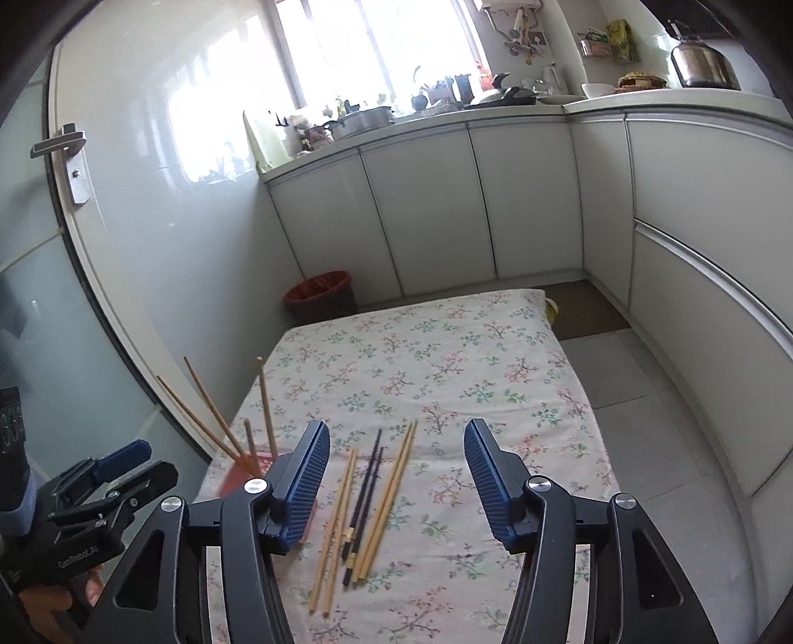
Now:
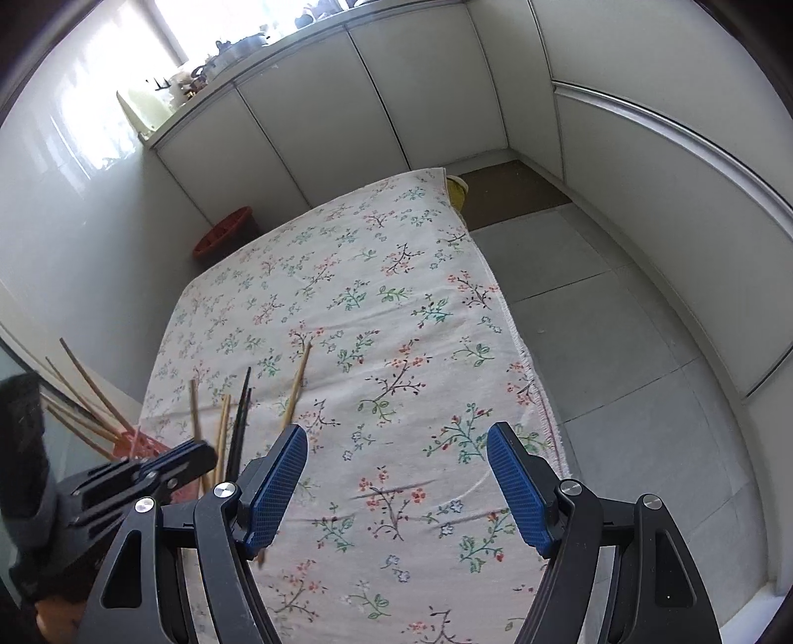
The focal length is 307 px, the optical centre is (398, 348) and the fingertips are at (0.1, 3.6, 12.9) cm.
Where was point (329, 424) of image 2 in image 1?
[466, 486]
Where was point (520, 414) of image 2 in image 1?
[603, 491]
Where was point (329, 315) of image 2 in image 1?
[462, 403]
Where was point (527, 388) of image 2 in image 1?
[607, 475]
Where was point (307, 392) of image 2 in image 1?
[443, 460]
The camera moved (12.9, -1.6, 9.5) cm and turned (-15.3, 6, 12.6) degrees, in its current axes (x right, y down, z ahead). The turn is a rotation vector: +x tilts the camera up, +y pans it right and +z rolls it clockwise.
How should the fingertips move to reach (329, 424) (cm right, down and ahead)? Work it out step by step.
Match in image 1: (466, 486)
Lens distortion: too large to triangulate
Estimated depth: about 26.4 cm
Right of the camera: about -6.2 cm
Down from the camera: about 6.8 cm
Offset = (right, down, depth) - fingertips = (-6.2, 6.8, 26.4) - (0.1, 3.6, 12.9) = (-6.3, 3.2, 13.5) cm
Between the fingers? no
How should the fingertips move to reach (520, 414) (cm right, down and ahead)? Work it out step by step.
Match in image 1: (603, 491)
Lens distortion: too large to triangulate
Estimated depth: about 20.9 cm
Right of the camera: about 9.0 cm
Down from the camera: about 4.9 cm
Offset = (right, down, depth) - fingertips = (9.0, 4.9, 20.9) - (0.1, 3.6, 12.9) = (8.9, 1.3, 8.0) cm
Between the fingers? no
